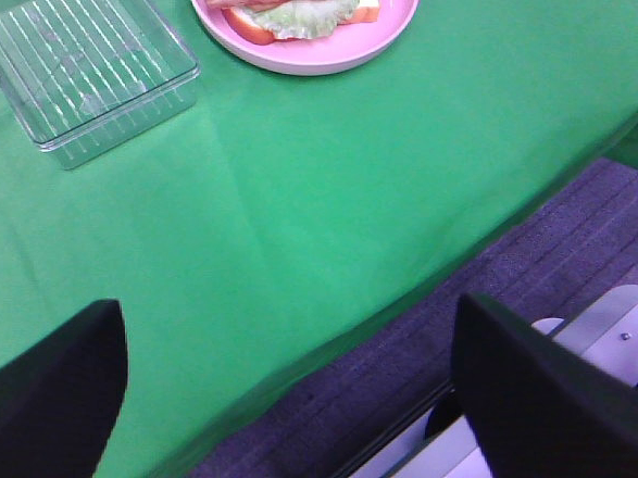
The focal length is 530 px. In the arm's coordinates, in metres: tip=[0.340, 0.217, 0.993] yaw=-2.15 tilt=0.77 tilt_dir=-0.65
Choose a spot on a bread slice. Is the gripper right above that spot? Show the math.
Bread slice: pixel (238, 19)
Going straight down, the gripper lands at: (252, 392)
Gap right in the picture ≈ -0.022 m
Gap up in the picture ≈ 0.304 m
Picture right, in the arm's axes = (cos(yaw), sin(yaw)) = (cos(-2.15), sin(-2.15)) = (-0.547, -0.837)
Picture up, in the arm's axes = (-sin(yaw), cos(yaw)) = (0.837, -0.547)
Move = gap right · picture right + gap up · picture up = -0.022 · (-0.547, -0.837) + 0.304 · (0.837, -0.547) = (0.266, -0.148) m
Target = tip + move = (0.340, 0.217) + (0.266, -0.148) = (0.606, 0.069) m
Length of the move = √(0.266² + (-0.148)²) = 0.304 m
Lined up (within 0.02 m)? 0.304 ≥ 0.02, so no
